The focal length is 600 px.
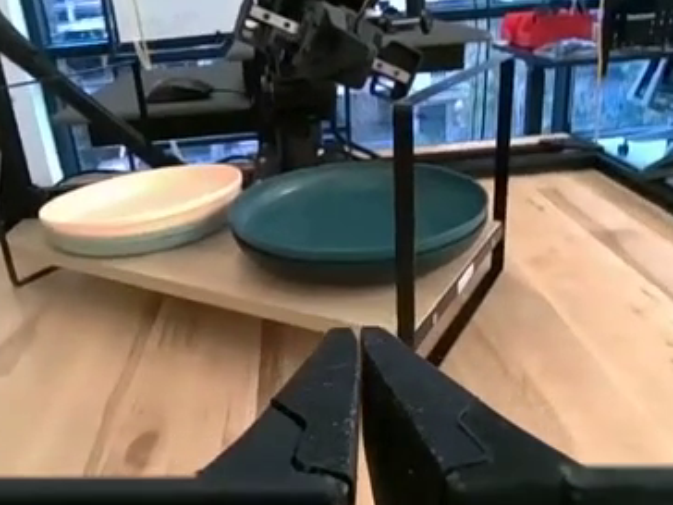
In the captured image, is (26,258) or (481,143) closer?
(26,258)

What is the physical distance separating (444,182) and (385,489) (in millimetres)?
423

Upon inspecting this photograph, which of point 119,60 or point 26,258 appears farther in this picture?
point 119,60

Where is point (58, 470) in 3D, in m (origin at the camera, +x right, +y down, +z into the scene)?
(-0.157, 0.123, 0.328)

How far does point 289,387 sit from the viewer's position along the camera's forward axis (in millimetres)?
79

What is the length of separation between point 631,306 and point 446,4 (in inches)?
130.51

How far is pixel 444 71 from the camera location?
1.058 metres

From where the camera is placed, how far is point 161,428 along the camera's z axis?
35.8cm

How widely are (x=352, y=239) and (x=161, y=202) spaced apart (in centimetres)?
22.0

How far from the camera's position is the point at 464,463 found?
6.1 cm

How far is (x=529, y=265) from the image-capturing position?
0.531 metres

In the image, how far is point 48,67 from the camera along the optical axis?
666 millimetres

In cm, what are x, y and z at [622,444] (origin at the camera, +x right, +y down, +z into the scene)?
(15.3, 10.3, 33.0)

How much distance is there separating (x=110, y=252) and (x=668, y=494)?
483 mm

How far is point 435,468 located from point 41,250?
527 mm

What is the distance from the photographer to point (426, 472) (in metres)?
0.067

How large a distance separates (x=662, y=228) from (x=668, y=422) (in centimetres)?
30.0

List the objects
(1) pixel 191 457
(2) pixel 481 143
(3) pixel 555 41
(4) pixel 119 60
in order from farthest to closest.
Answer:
(4) pixel 119 60 → (3) pixel 555 41 → (2) pixel 481 143 → (1) pixel 191 457

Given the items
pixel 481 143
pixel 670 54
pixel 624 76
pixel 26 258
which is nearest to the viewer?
pixel 26 258

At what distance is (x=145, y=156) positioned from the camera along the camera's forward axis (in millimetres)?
710

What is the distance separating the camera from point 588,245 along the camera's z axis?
56.4 centimetres

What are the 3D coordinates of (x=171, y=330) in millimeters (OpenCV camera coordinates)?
(-129, 60, 462)
